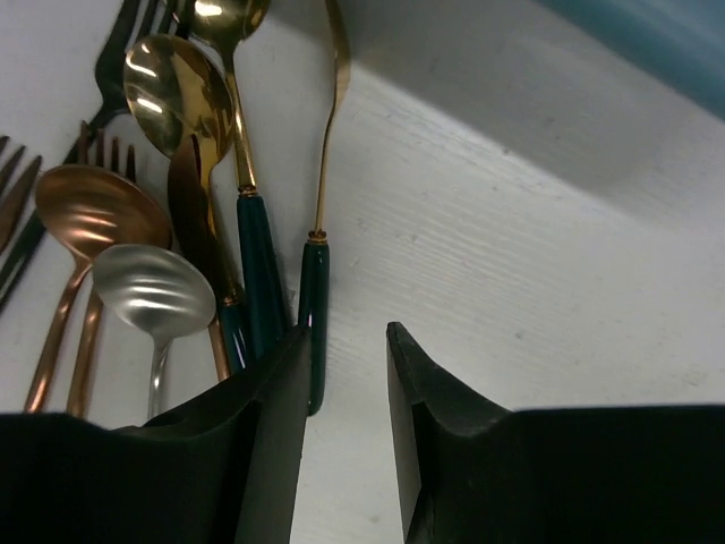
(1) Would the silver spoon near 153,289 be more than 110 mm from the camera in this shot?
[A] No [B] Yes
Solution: [B] Yes
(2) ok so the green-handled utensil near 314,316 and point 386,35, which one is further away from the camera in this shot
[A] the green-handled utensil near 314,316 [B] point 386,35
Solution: [A] the green-handled utensil near 314,316
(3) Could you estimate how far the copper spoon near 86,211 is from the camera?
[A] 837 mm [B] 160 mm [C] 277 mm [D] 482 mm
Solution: [B] 160 mm
